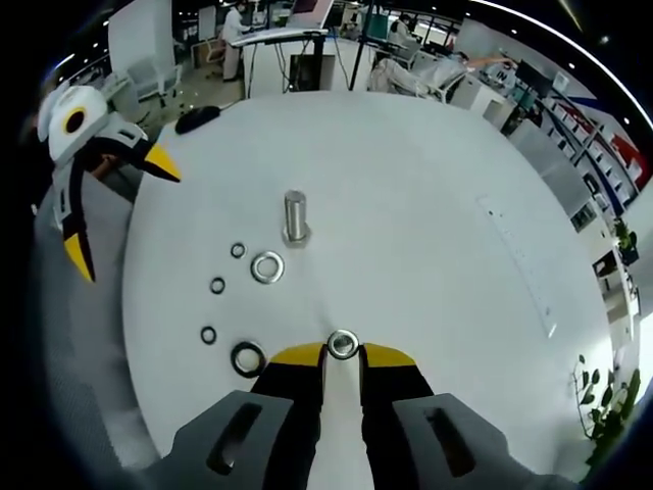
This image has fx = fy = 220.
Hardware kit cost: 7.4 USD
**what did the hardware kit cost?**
The hardware kit cost 7.4 USD.

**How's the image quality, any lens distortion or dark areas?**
Strong fisheye distortion with dark corners, but the tabletop is evenly lit and clear enough to make out the parts.

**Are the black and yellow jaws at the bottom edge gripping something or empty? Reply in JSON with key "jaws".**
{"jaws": "gripping something"}

**At what distance from the camera does the spot at (x=280, y=207) appear?**
It's 257 millimetres away.

**The small washer at (x=343, y=344) or the spot at (x=264, y=301), farther from camera?**
The spot at (x=264, y=301), I'd say.

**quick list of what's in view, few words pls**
bolt, rings/washers, two grippers, white table, ruler-like strip, plants, office background

**Report the depth value at the spot at (x=393, y=364).**
88 millimetres or so.

